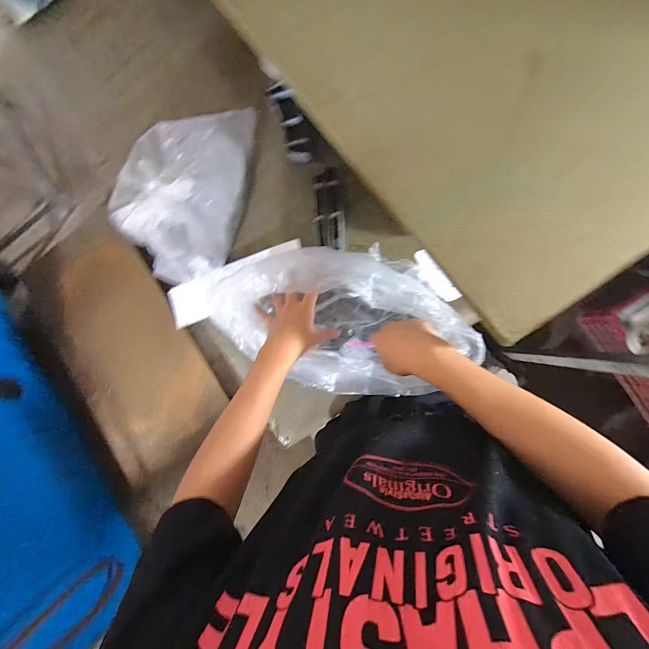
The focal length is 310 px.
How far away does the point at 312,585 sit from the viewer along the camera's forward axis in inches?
8.28

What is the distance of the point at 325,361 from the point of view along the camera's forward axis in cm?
53.6

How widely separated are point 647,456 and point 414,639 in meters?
1.590

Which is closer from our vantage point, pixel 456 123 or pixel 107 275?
pixel 456 123

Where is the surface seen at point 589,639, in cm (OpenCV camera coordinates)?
(13.4, 15.9, 15.6)

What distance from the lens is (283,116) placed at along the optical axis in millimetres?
619

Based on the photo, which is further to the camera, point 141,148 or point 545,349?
point 545,349

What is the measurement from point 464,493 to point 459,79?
1.472ft

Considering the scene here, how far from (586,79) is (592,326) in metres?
1.145

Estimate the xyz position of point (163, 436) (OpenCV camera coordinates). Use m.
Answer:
(-0.725, 0.504, 1.392)

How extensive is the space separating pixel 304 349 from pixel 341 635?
12.92 inches

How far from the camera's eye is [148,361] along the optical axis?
143.3 cm

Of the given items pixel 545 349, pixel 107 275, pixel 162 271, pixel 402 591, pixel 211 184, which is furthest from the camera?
pixel 107 275

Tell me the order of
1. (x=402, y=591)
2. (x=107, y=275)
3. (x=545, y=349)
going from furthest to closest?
(x=107, y=275)
(x=545, y=349)
(x=402, y=591)

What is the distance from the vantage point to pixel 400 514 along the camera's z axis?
0.257 metres

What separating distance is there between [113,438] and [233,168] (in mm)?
1365

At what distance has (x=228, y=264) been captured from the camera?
2.145 ft

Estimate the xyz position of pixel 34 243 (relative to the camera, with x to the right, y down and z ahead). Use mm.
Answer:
(-1556, -432, 1659)

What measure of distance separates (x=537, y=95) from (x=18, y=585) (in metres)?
1.842

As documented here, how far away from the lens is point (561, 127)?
0.346 m

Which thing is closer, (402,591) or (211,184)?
(402,591)

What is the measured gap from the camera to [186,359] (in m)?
1.426

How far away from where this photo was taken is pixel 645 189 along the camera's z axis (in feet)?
1.099
